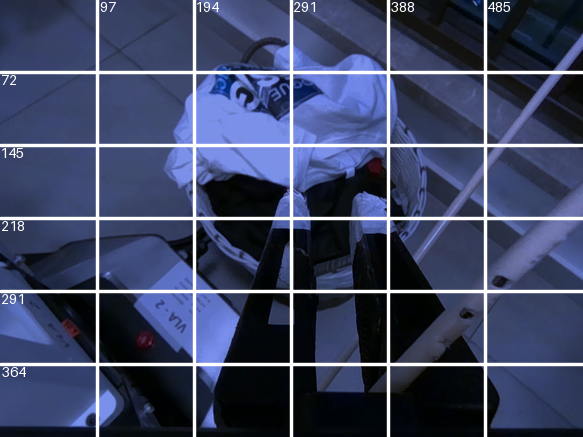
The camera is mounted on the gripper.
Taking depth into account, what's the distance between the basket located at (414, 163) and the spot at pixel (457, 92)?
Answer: 240 mm.
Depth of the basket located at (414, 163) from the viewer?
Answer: 618 mm.
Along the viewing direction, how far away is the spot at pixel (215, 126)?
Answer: 554 mm.
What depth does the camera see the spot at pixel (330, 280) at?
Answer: 539 mm.
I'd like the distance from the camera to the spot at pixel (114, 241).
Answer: 640 mm.
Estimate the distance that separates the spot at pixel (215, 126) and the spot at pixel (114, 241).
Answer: 259 mm.
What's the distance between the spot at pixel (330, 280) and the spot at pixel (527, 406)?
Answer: 569 mm.
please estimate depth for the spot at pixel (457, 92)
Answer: 750 mm.
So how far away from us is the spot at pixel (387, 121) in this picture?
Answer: 622 mm.
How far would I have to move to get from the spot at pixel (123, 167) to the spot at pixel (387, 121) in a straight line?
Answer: 677 mm.
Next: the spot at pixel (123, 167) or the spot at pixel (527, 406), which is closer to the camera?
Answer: The spot at pixel (527, 406).
